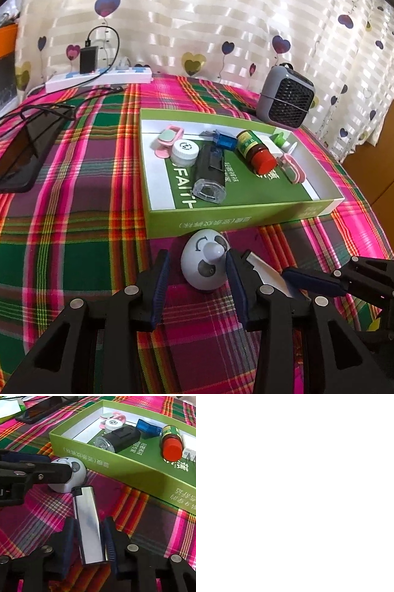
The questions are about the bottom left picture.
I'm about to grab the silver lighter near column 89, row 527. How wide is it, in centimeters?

1.7 cm

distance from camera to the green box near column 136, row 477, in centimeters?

13.6 cm

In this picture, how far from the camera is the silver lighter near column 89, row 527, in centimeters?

11.1 cm

